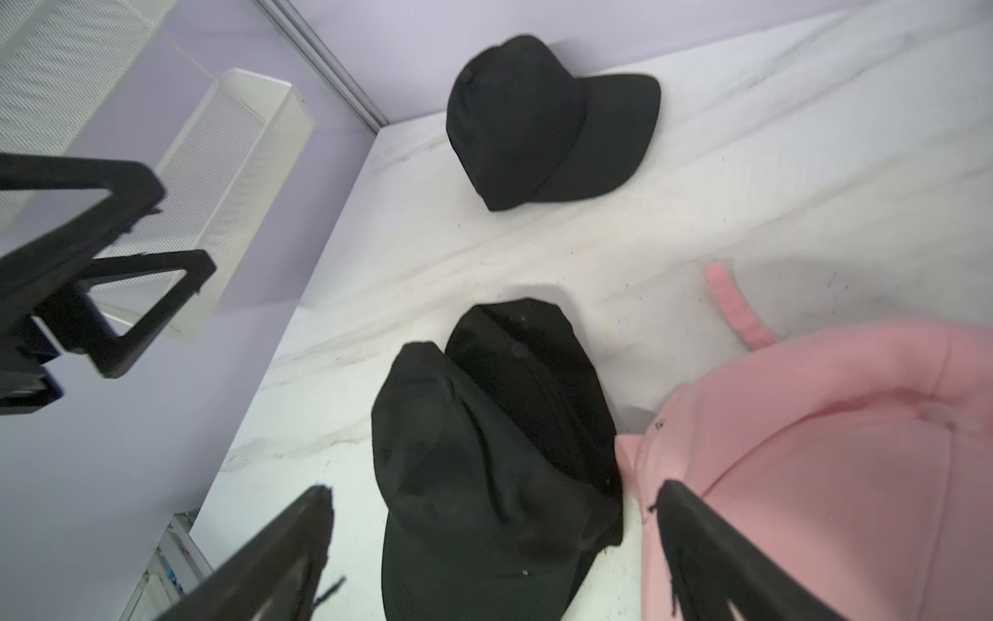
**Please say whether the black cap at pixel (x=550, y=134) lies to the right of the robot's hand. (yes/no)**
yes

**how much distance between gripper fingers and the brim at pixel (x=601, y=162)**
37.8 centimeters

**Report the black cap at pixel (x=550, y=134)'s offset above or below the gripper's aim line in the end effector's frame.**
up 7.2 centimeters

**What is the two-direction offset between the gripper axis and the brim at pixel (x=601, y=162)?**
right 12.2 centimeters / up 4.6 centimeters

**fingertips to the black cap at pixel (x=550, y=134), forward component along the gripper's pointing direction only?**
37.2 centimeters

